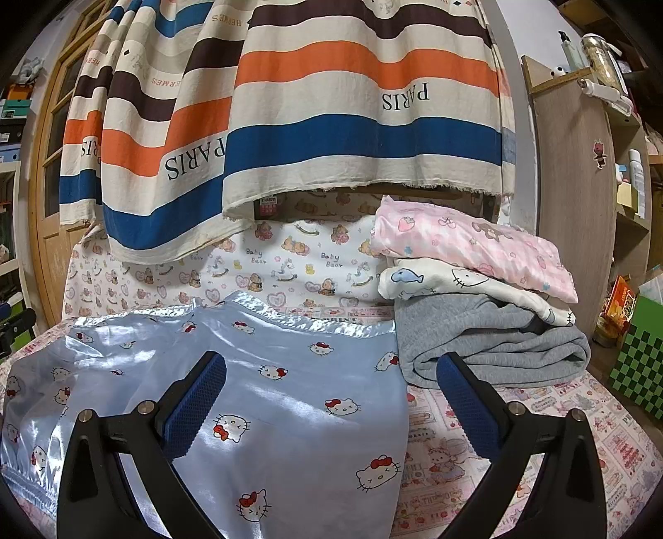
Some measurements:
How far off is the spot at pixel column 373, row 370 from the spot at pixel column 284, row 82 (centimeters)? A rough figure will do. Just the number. 41
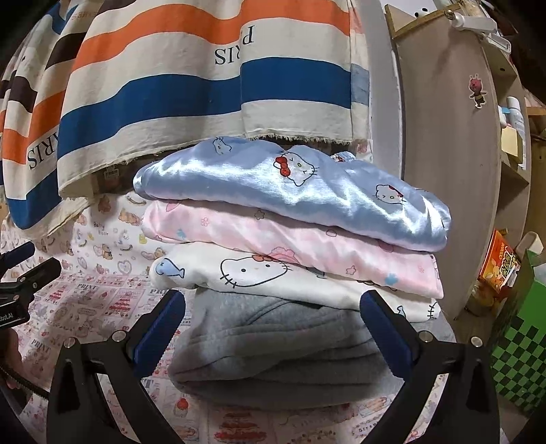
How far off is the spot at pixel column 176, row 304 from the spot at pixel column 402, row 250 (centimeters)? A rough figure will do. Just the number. 17
